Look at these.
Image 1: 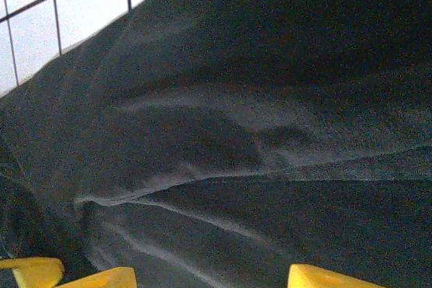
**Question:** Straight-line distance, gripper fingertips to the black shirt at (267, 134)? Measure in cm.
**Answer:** 8.4

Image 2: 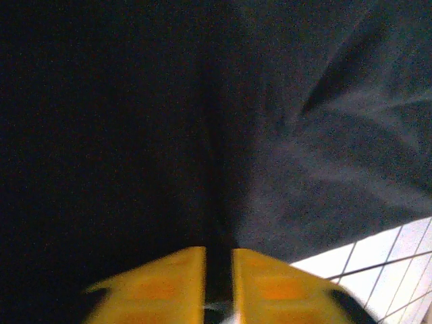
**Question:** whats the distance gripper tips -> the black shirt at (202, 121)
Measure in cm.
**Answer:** 5.2

